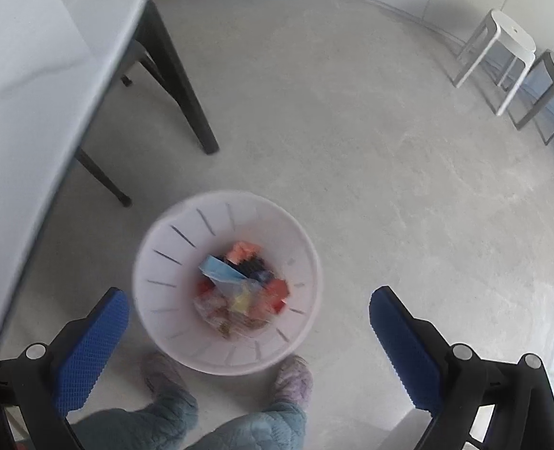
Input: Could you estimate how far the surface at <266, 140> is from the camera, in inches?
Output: About 40.6 inches
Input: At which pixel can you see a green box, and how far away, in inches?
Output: I don't see any green box in this image.
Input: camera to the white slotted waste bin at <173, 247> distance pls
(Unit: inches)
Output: About 17.8 inches
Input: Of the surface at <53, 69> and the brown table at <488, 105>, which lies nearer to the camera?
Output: I can't find the brown table in this picture.
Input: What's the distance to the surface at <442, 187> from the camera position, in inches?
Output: About 39.7 inches
